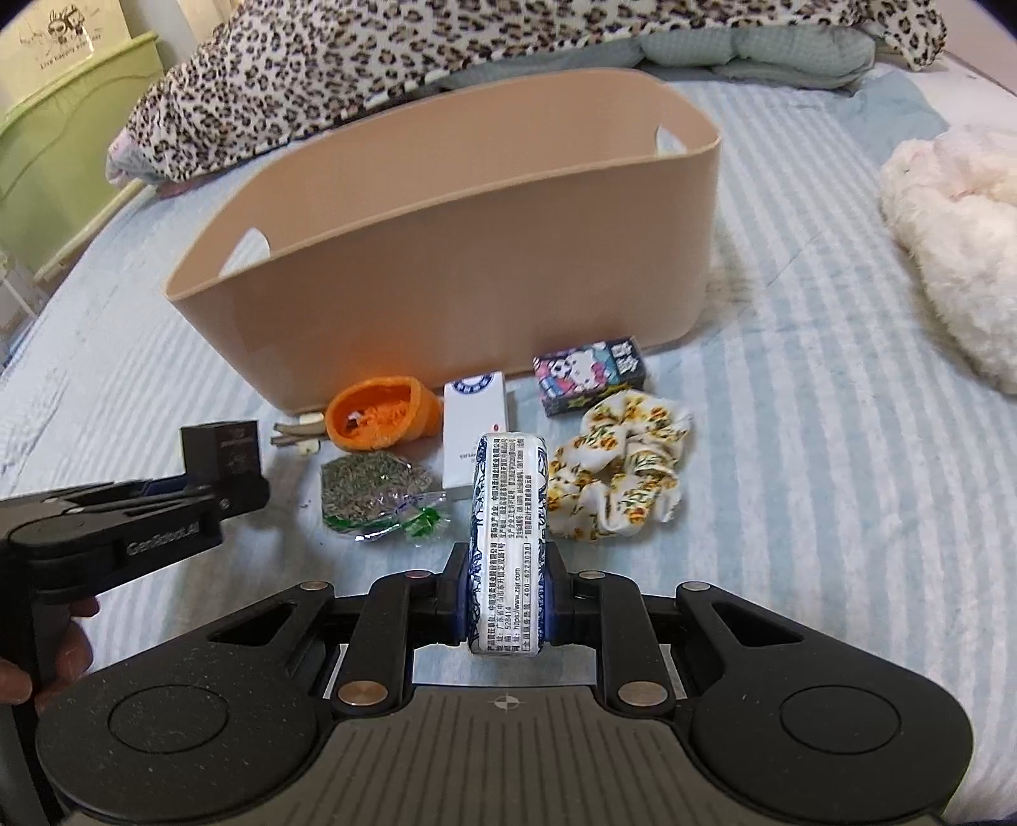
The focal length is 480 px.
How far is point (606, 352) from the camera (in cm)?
21.8
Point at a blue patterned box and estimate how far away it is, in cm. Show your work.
Location: (510, 480)
Endpoints: (470, 542), (544, 544)
Span in pixels = √((544 − 470)² + (544 − 542)²) = 74 px
Real span ≈ 1.8 cm
Depth = focal length × real span ÷ span in pixels = 480 × 1.8 ÷ 74 = 11.7 cm
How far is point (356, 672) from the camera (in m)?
0.06
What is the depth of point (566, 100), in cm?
27.6
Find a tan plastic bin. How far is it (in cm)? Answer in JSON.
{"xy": [499, 225], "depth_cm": 17.0}
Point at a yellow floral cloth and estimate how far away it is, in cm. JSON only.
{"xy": [630, 440], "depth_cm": 20.2}
